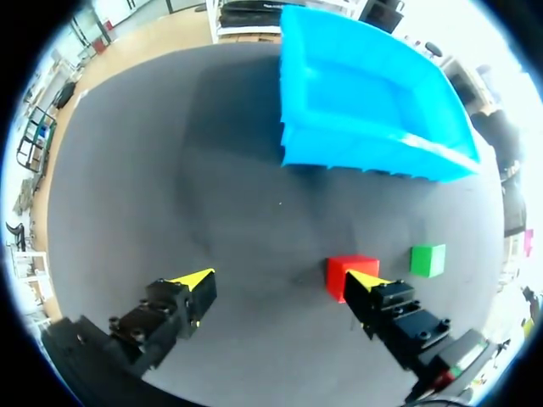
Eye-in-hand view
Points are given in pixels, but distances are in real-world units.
distance from the spot at pixel [166, 137] to the spot at pixel [404, 198] is roughly 239 mm
distance from the spot at pixel [207, 121] to the spot at pixel [327, 96] is roughly 118 mm
distance from the spot at pixel [155, 77] to the spot at pixel [242, 125] is roughly 162 mm
